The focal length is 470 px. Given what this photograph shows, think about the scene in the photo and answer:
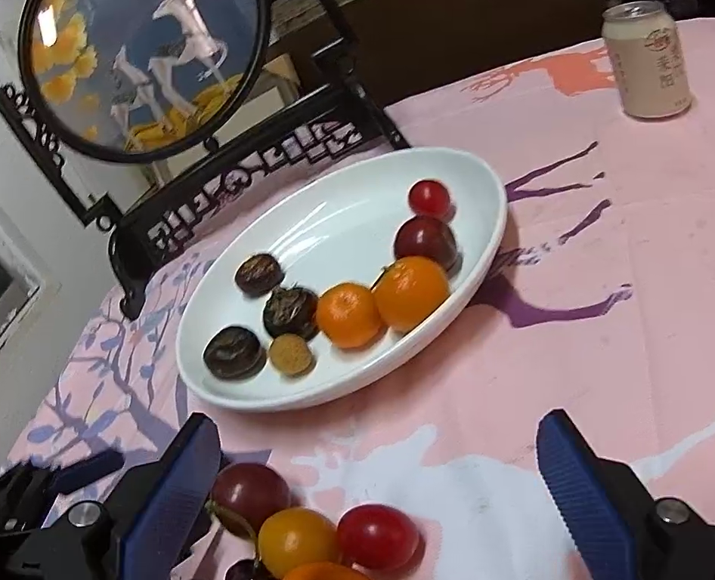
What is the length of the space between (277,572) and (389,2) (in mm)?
1167

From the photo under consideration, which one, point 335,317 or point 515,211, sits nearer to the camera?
point 335,317

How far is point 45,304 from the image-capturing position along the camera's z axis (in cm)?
118.5

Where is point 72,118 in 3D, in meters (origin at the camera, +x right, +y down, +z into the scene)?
(-0.336, -0.200, 0.444)

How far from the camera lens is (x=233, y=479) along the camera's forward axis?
0.201m

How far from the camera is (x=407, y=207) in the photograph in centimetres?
36.1

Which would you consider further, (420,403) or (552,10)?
(552,10)

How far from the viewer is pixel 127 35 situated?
1.350 ft

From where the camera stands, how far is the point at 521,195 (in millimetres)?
307

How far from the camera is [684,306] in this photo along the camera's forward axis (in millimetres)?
179

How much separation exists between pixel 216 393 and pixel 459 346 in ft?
0.480

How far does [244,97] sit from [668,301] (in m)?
0.457

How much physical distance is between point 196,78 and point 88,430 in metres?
0.385

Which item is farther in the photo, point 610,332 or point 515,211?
point 515,211

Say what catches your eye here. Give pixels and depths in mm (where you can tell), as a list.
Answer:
- drink can [645,60]: 268 mm
- white plate [486,246]

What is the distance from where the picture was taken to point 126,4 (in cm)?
39.2

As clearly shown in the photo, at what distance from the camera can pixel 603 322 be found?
0.660 ft

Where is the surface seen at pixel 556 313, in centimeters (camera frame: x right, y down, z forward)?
(10.1, 1.2, 22.1)
